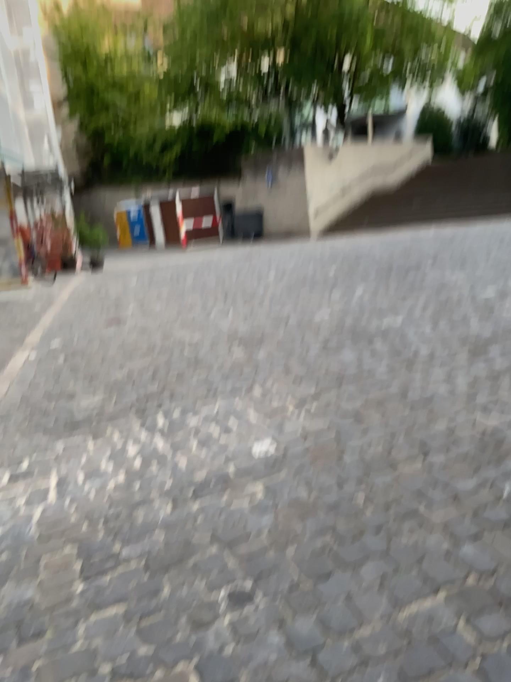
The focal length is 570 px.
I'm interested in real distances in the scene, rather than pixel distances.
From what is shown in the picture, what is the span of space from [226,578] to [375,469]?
36.7 inches

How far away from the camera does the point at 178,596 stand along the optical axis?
6.91 feet

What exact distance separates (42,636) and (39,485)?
1.23m

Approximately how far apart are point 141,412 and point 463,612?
8.98ft

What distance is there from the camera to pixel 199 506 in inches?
105

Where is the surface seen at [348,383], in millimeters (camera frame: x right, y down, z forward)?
(656, 318, 4074)

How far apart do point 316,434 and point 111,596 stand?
144 centimetres

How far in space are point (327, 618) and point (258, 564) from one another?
1.30 ft

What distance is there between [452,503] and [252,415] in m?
1.54

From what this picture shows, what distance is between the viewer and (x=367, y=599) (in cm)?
193

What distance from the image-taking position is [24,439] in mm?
3861

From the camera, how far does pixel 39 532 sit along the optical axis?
2654 millimetres

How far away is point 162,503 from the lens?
2.75 m

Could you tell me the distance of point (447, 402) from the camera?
3.40 metres

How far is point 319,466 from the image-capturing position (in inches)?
112

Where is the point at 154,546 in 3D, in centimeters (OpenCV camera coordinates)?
(-43, 88, 242)

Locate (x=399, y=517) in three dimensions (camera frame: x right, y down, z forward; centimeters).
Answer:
(58, 73, 234)

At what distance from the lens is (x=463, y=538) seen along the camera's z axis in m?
2.16
